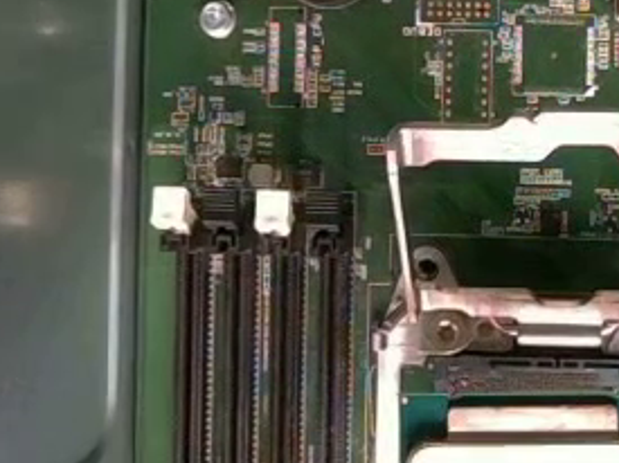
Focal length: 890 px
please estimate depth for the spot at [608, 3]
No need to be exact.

18 centimeters

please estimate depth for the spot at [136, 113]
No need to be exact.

20 centimeters

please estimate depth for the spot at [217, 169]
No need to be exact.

20 centimeters

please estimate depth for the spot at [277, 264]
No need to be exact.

19 centimeters

